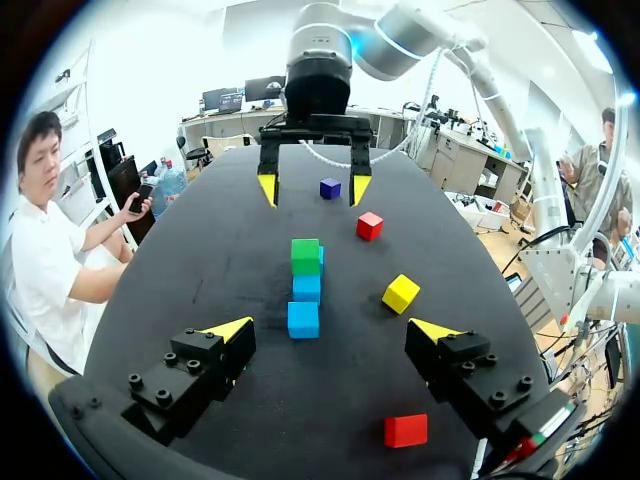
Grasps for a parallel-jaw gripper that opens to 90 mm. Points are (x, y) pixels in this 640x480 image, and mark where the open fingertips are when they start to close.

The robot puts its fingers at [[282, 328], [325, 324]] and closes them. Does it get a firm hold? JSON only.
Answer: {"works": true}

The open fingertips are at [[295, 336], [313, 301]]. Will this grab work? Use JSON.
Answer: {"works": false, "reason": "blocked"}

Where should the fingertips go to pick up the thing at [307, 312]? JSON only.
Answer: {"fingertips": [[280, 325], [327, 324]]}

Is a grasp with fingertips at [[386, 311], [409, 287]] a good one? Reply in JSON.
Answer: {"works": true}

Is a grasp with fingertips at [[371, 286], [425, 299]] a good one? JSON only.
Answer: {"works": true}

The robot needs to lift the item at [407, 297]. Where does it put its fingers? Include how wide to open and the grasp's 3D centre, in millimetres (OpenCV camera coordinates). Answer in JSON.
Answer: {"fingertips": [[376, 285], [419, 312]], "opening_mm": 67, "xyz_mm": [85, 68, 247]}

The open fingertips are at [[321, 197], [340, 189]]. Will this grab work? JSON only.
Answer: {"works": true}

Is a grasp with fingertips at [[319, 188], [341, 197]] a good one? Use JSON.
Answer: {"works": true}

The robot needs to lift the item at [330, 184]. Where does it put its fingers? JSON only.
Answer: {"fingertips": [[315, 188], [341, 199]]}

